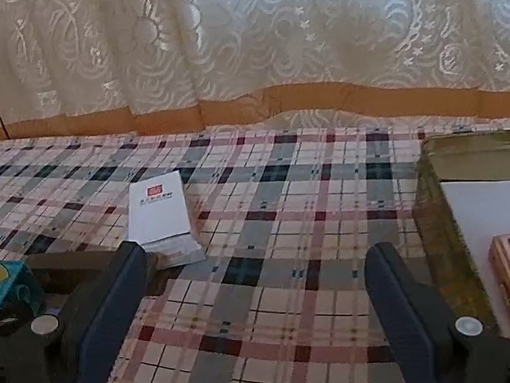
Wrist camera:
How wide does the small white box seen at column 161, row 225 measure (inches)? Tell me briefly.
roughly 1.7 inches
